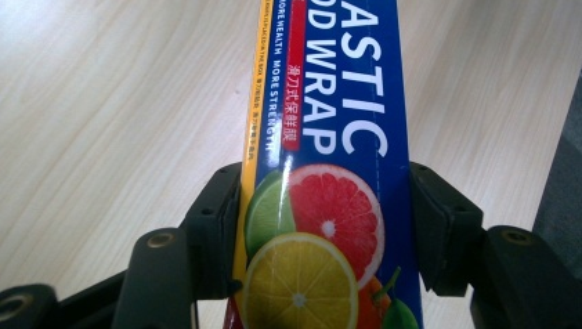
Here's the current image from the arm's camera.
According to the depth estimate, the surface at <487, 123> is 27.4 cm from the camera.
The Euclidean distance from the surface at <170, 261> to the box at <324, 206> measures 4.2 cm.
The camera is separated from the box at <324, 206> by 8.4 cm.
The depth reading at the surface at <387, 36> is 11.7 cm.
